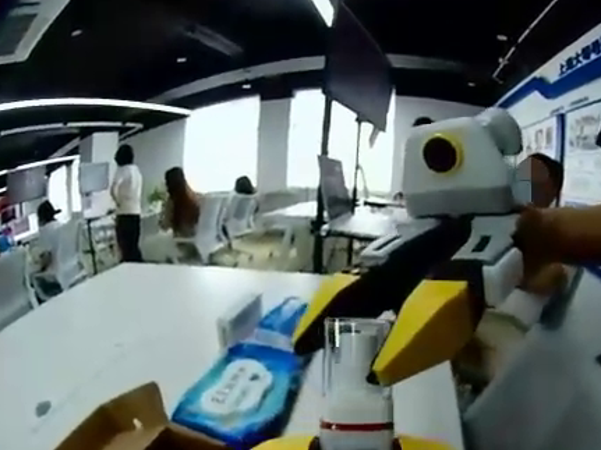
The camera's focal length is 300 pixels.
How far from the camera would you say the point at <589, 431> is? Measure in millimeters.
about 103 mm
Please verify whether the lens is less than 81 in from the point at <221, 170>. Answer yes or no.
no
